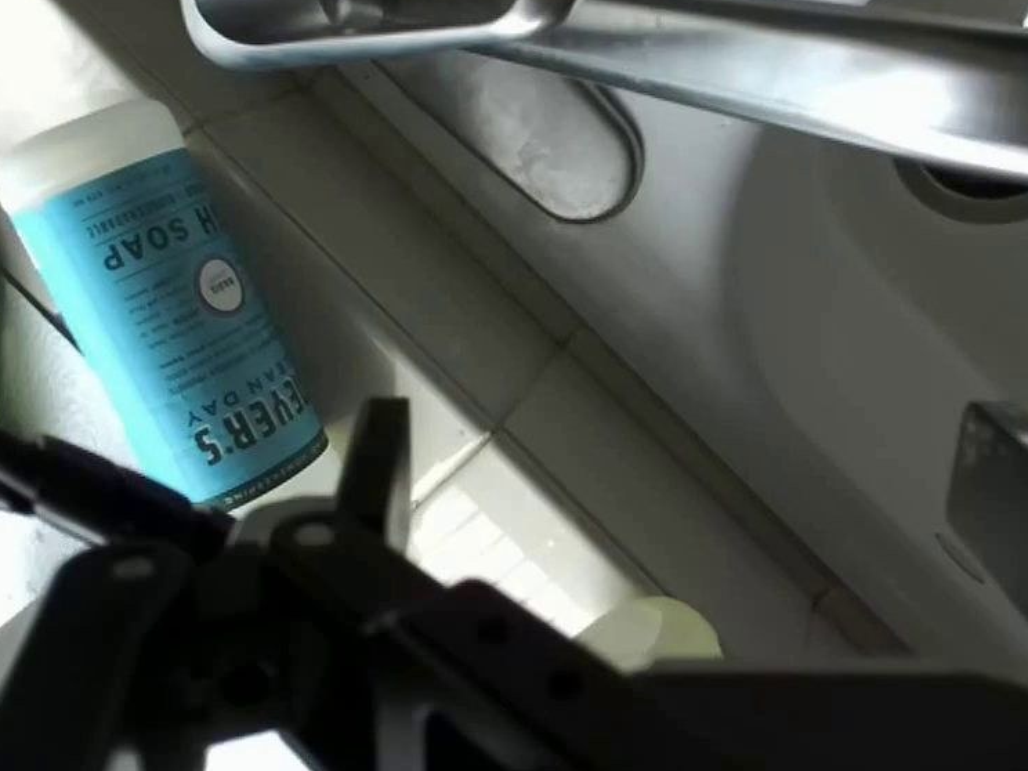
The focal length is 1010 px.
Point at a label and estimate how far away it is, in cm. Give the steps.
Pixel: (125, 238)
Edges: (97, 374), (257, 295)
Span in pixels = √((257 − 97)² + (374 − 295)²) = 178 px
Physical span ≈ 5.7 cm
Distance = focal length × physical span ÷ span in pixels = 1010 × 5.7 ÷ 178 = 32.3 cm
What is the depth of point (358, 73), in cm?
42.1
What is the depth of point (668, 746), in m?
0.076
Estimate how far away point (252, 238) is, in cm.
36.7
